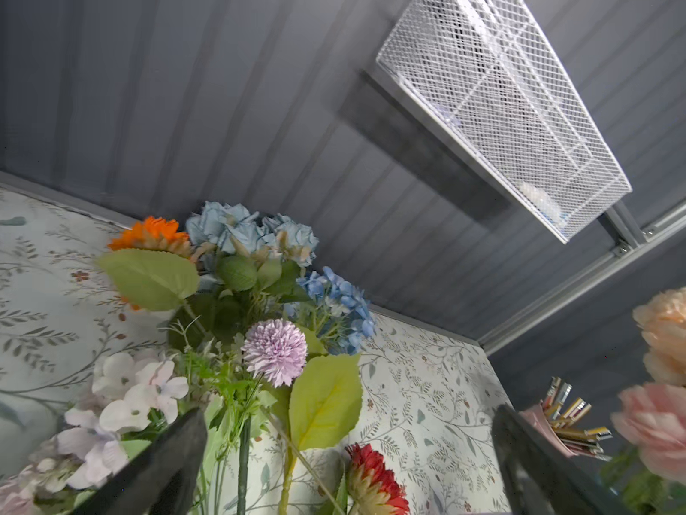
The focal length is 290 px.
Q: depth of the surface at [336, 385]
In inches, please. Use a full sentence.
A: The camera sees the surface at [336, 385] at a depth of 14.6 in.
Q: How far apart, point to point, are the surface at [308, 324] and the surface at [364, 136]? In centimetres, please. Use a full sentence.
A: Measured point to point, the surface at [308, 324] and the surface at [364, 136] are 27.6 cm apart.
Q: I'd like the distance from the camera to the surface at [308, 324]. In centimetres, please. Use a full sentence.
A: Relative to the camera, the surface at [308, 324] sits at a depth of 43.7 cm.
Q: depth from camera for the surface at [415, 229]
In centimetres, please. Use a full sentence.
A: The surface at [415, 229] lies at roughly 56.5 cm from the camera.
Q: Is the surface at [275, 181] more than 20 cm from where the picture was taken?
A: Yes
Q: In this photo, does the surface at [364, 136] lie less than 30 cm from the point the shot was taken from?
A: No
